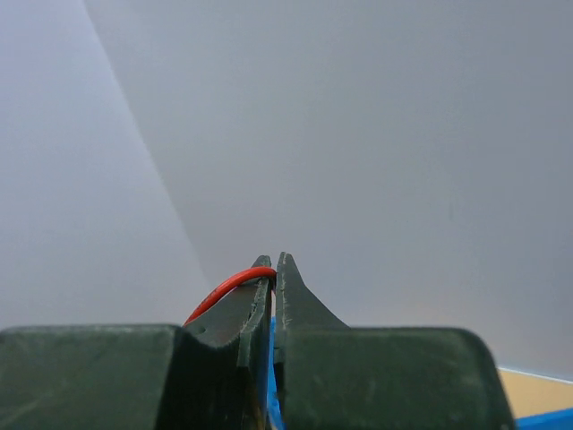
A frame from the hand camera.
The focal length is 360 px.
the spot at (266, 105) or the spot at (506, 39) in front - The spot at (506, 39)
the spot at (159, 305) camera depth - 33.4 in
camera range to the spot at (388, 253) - 26.4 in
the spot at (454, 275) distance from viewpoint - 24.4 in
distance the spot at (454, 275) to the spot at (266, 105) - 17.9 in
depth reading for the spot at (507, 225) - 20.9 in
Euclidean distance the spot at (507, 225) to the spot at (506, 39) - 10.2 in
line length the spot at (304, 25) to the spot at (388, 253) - 16.5 in
